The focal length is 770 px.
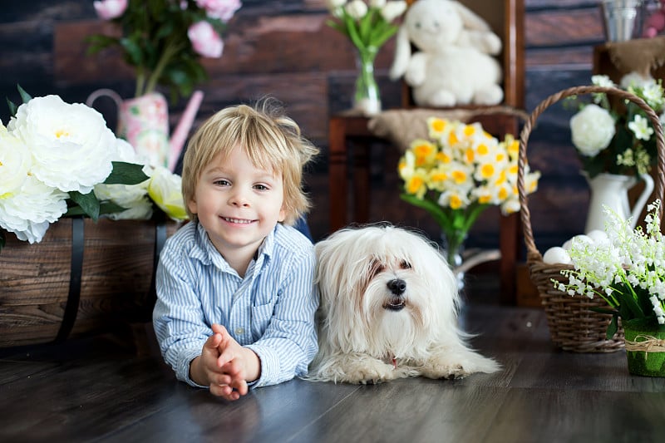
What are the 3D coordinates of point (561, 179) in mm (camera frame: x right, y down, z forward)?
(830, -151, 2793)

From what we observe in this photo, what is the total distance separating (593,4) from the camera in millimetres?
2740

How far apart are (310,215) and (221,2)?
90 centimetres

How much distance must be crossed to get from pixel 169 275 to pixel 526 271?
123 centimetres

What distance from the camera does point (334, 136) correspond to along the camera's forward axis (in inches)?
95.7

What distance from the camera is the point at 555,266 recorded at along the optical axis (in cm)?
158

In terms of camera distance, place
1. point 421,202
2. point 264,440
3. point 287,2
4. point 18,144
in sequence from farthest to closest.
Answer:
point 287,2 > point 421,202 > point 18,144 > point 264,440

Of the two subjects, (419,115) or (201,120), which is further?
(201,120)

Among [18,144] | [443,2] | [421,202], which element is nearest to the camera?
[18,144]

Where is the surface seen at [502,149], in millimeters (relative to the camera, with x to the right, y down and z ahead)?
(452, -192, 2047)

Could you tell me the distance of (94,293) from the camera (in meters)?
1.57

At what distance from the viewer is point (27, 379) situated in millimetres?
1459

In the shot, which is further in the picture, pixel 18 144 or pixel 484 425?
pixel 18 144

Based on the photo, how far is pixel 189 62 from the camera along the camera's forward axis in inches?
109

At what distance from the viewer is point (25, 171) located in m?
1.36

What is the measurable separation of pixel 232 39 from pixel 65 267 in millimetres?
1822

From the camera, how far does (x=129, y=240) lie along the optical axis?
1634 millimetres

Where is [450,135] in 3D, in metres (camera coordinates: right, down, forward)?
(0.32, -0.23, 2.07)

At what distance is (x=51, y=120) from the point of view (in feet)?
4.59

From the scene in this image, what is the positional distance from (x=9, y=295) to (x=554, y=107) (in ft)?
6.58

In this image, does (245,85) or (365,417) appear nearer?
(365,417)

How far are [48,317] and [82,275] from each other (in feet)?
0.34

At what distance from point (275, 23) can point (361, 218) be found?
91cm
